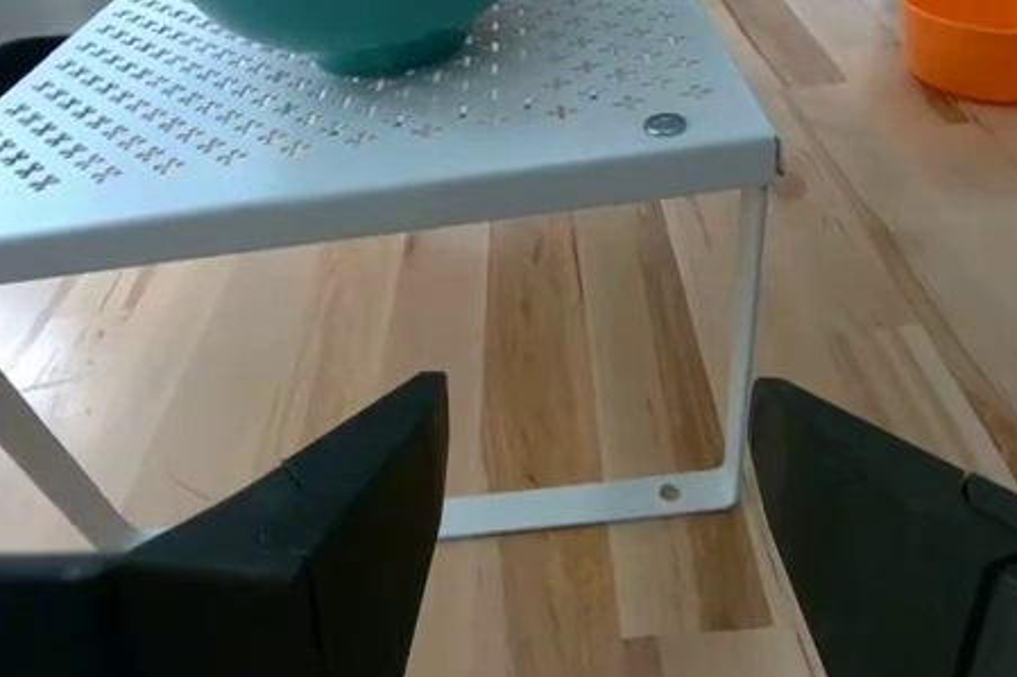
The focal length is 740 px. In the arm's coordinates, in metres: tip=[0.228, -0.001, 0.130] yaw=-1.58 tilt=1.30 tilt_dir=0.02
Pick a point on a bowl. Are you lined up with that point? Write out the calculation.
Bowl: pixel (977, 41)
Where the gripper would land if lowered vertically: below the picture
Gap right in the picture ~ 0.210 m
Gap up in the picture ~ 0.309 m
Picture right, in the arm's axes = (cos(yaw), sin(yaw)) = (cos(-1.58), sin(-1.58)) = (-0.009, -1.000)
Picture up, in the arm's axes = (-sin(yaw), cos(yaw)) = (1.000, -0.009)
Move = gap right * picture right + gap up * picture up = 0.210 * (-0.009, -1.000) + 0.309 * (1.000, -0.009) = (0.307, -0.213) m
Target = tip + move = (0.228, -0.001) + (0.307, -0.213) = (0.535, -0.214) m
Length of the move = sqrt(0.307**2 + (-0.213)**2) = 0.374 m
Lined up (within 0.02 m)? 0.374 >= 0.02, so no
